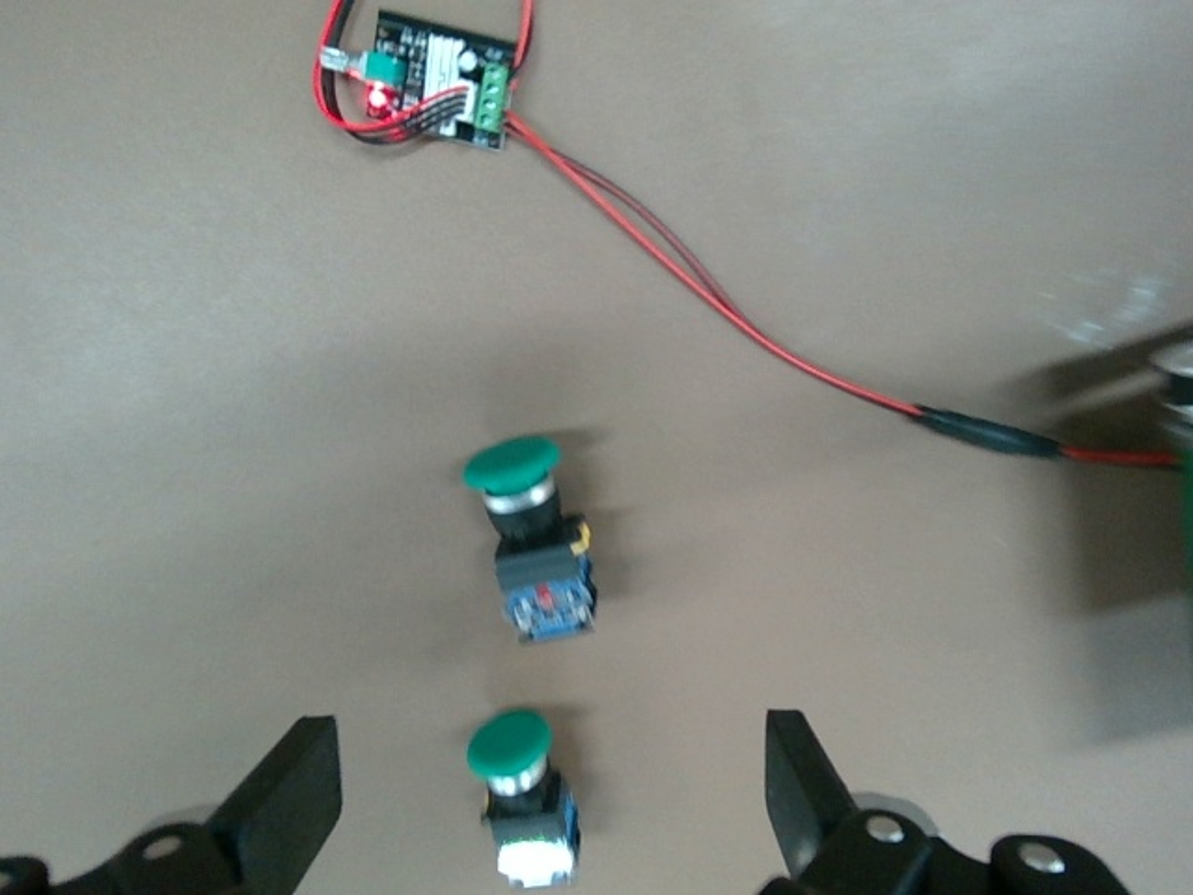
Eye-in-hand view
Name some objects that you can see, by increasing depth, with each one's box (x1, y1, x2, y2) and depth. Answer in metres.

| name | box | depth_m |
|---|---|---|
| black circuit board | [375, 9, 516, 149] | 0.244 |
| red and black wire | [311, 0, 466, 145] | 0.249 |
| red and black wire | [315, 0, 1180, 468] | 0.268 |
| green push button switch | [462, 436, 561, 496] | 0.273 |
| green push button switch | [468, 710, 552, 779] | 0.320 |

